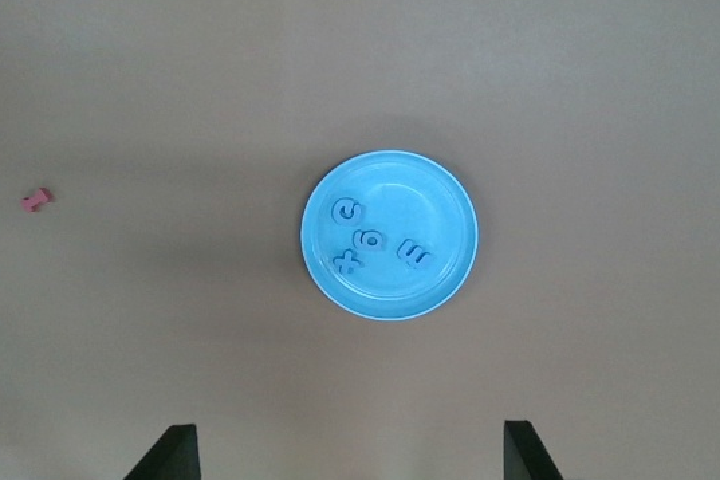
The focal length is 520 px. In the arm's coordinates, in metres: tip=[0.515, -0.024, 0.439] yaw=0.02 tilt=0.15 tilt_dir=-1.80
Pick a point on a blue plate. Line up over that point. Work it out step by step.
Blue plate: at (389, 223)
Where the gripper would land: (385, 195)
Offset right in the picture ≈ 0.004 m
Offset up in the picture ≈ -0.033 m
Picture right, in the arm's axes = (cos(yaw), sin(yaw)) = (cos(0.02), sin(0.02)) = (1.000, 0.020)
Picture up, in the arm's axes = (-sin(yaw), cos(yaw)) = (-0.020, 1.000)
Move = offset right · picture right + offset up · picture up = 0.004 · (1.000, 0.020) + (-0.033) · (-0.020, 1.000) = (0.005, -0.033) m
Target = tip + move = (0.515, -0.024) + (0.005, -0.033) = (0.520, -0.057) m
Length of the move = √(0.005² + (-0.033)²) = 0.033 m
Already lined up (within 0.02 m)? 0.033 ≥ 0.02, so no
